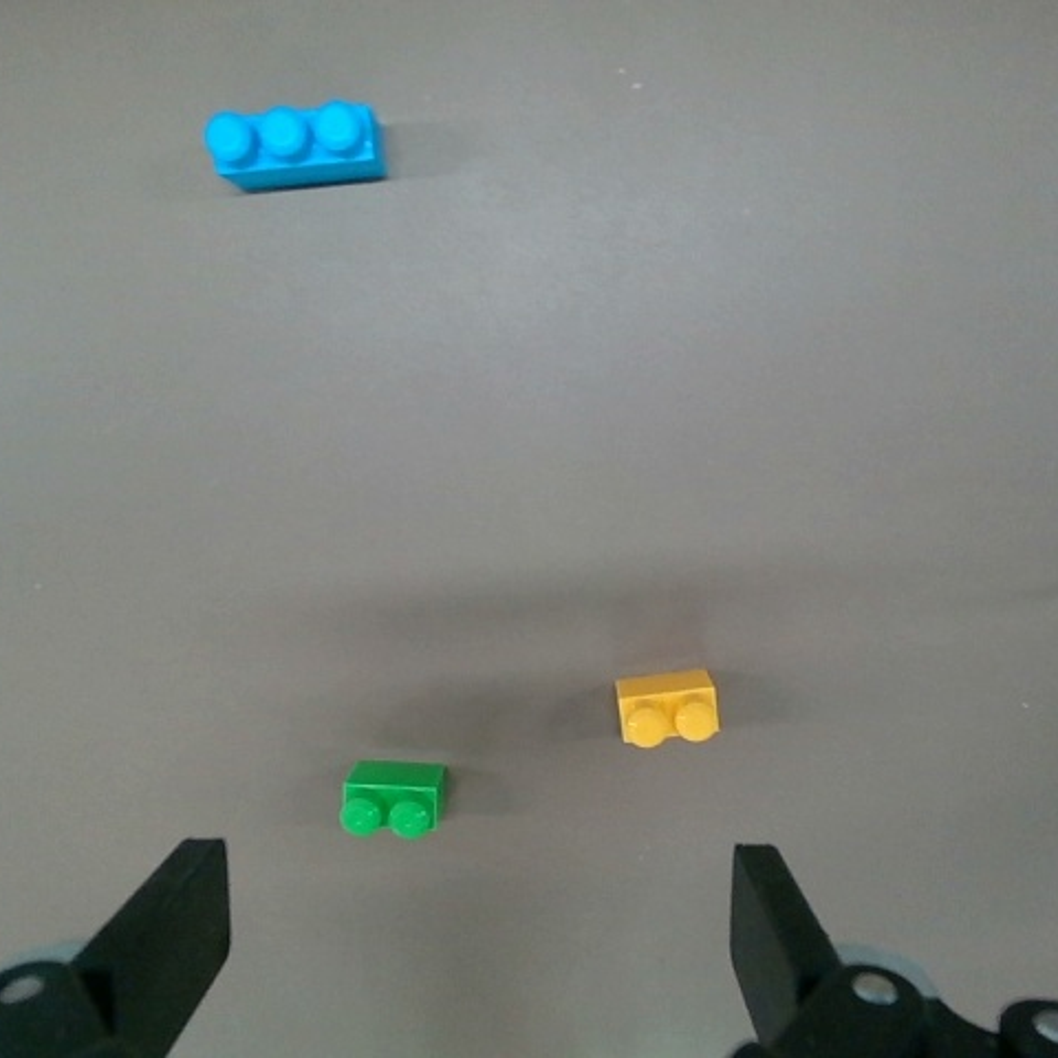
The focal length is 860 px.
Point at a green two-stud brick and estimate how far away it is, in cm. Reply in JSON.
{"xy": [395, 794], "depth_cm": 56.0}
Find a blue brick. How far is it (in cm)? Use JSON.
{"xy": [327, 144], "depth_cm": 48.7}
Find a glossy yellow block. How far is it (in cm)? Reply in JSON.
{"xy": [671, 704], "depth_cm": 54.6}
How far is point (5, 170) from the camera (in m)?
0.535
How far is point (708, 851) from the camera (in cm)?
60.5
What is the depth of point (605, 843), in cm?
60.5
